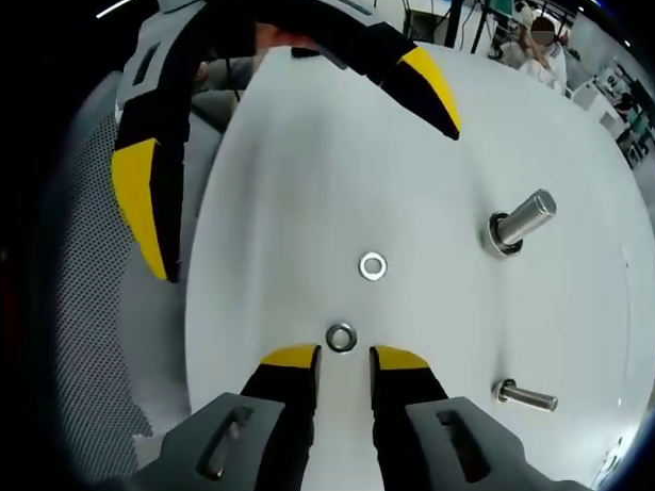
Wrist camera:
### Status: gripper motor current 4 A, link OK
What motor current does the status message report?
4 A

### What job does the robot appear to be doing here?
Handling or assembling metal fasteners

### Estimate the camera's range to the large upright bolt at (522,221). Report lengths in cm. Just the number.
10.1

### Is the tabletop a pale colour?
Yes, it's white.

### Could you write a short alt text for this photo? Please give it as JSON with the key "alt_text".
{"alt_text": "Black, grey and yellow gripper jaws over a white table with metal bolts and ring-shaped parts"}

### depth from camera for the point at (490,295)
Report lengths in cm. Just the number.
13.1

